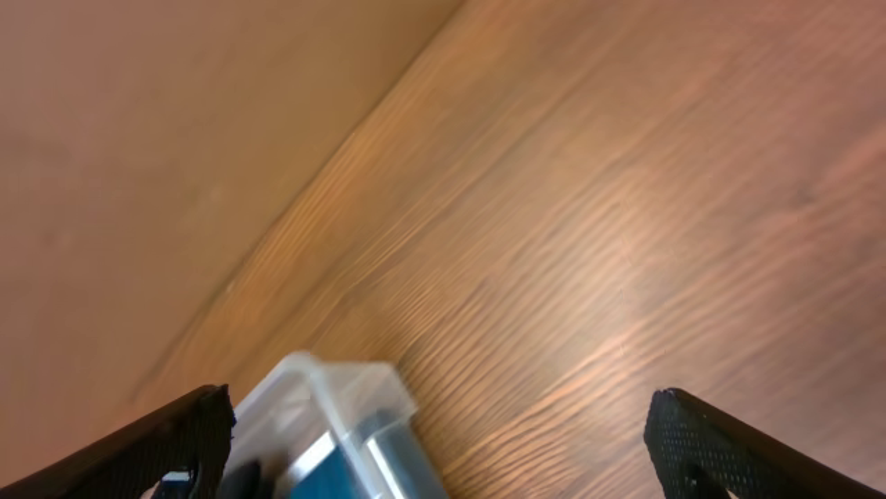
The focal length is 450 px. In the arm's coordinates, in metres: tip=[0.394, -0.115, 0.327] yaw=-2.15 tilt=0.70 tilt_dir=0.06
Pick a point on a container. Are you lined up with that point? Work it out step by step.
Container: pixel (324, 409)
Where the gripper would land if lowered straight down: (614, 329)
Error right in the image ~ -0.209 m
Error up in the image ~ -0.065 m
Image right, in the arm's axes = (cos(yaw), sin(yaw)) = (cos(-2.15), sin(-2.15)) = (-0.547, -0.837)
Image up, in the arm's axes = (-sin(yaw), cos(yaw)) = (0.837, -0.547)
Move = error right * image right + error up * image up = -0.209 * (-0.547, -0.837) + (-0.065) * (0.837, -0.547) = (0.060, 0.210) m
Target = tip + move = (0.394, -0.115) + (0.060, 0.210) = (0.454, 0.095) m
Length of the move = sqrt(0.060**2 + 0.210**2) = 0.218 m
Lined up (within 0.02 m)? 0.218 >= 0.02, so no
